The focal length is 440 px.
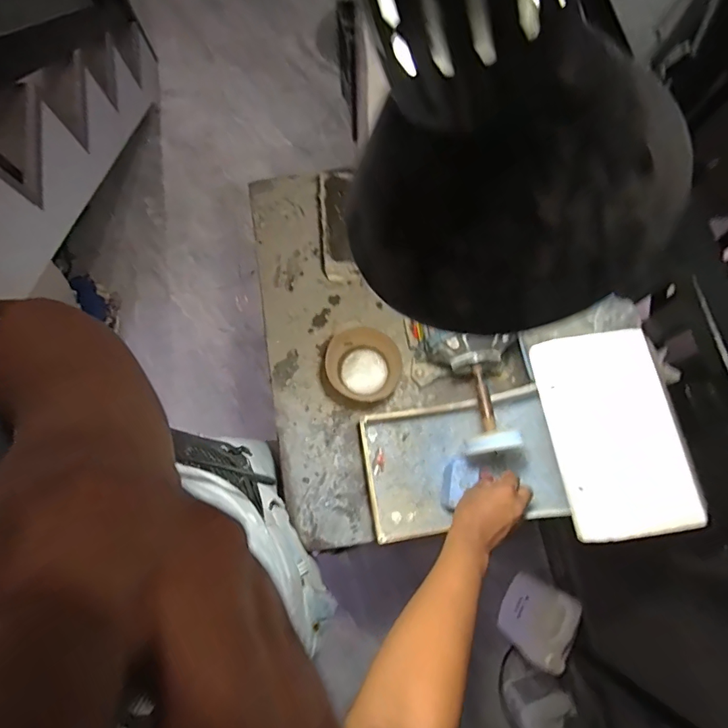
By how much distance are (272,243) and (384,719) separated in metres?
0.730

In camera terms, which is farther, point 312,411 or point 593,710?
point 593,710

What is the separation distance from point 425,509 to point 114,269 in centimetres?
140.2

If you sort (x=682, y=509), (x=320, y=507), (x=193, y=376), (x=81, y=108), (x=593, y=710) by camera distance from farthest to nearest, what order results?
(x=193, y=376) > (x=81, y=108) > (x=593, y=710) > (x=320, y=507) > (x=682, y=509)

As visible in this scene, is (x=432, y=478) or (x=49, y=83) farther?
(x=49, y=83)

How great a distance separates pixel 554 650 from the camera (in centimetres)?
103.6

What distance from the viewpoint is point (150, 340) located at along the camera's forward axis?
1.532 m

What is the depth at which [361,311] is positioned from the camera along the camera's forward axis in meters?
0.804

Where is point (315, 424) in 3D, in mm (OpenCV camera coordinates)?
(-83, 103, 748)

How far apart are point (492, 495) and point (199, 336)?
125.1 cm

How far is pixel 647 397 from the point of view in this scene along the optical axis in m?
0.418

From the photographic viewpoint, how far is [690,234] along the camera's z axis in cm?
162.5

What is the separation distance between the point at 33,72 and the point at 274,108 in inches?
36.02

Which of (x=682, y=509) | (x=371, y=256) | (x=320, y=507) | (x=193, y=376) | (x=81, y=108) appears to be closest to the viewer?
(x=371, y=256)

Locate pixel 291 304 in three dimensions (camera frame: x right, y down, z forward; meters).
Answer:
(-0.134, -0.110, 0.809)

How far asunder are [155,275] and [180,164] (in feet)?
1.556

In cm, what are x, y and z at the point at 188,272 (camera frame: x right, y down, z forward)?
(-63.0, -32.7, 157.6)

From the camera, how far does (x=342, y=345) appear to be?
2.362 feet

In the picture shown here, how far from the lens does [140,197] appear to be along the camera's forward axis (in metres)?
1.574

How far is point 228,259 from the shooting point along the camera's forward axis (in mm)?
1590

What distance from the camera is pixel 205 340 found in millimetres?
1545

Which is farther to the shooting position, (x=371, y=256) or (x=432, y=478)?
(x=432, y=478)

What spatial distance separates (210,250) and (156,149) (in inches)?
17.41
